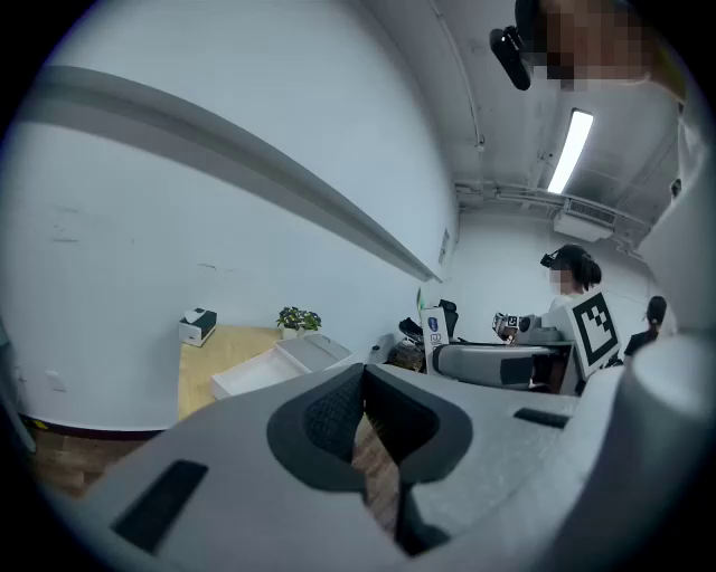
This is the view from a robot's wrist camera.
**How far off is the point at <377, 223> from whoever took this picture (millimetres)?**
I'd estimate 1045 millimetres.

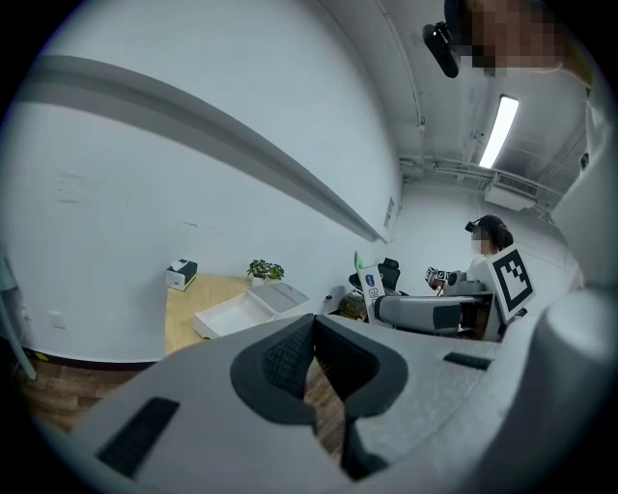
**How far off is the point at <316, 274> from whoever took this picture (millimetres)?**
I'd estimate 1448 millimetres.

